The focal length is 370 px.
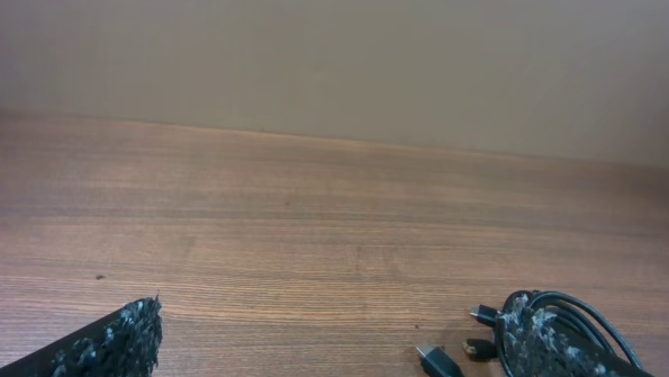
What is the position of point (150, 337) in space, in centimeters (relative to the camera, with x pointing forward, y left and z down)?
(9.1, 4.6, 3.7)

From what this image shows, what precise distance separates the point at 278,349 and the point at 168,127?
43.1 cm

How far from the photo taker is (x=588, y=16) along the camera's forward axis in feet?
1.809

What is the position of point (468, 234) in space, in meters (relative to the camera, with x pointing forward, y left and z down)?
(0.426, -0.157, 0.054)

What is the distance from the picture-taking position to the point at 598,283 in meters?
0.378

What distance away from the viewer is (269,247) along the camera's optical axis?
366mm

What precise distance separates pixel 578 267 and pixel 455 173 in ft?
0.703

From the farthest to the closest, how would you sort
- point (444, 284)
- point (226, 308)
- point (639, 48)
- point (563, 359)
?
point (639, 48), point (444, 284), point (226, 308), point (563, 359)

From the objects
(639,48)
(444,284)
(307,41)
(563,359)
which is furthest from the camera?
(639,48)

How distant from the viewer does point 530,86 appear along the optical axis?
1.970ft

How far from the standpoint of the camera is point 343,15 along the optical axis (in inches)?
20.79

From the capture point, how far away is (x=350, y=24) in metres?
0.535

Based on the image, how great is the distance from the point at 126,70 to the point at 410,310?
0.524 m

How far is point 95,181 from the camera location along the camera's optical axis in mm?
426

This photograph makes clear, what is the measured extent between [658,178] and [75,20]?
38.96 inches

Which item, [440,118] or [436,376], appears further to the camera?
[440,118]

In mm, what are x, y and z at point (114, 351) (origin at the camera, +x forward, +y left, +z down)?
(77, 47, 35)

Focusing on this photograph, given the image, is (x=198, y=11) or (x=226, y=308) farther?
(x=198, y=11)

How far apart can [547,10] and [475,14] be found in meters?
0.111

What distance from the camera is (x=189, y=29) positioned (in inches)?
20.63

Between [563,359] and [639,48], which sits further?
[639,48]

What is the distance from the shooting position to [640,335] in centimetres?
32.1

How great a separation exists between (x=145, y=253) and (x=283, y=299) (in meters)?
0.138
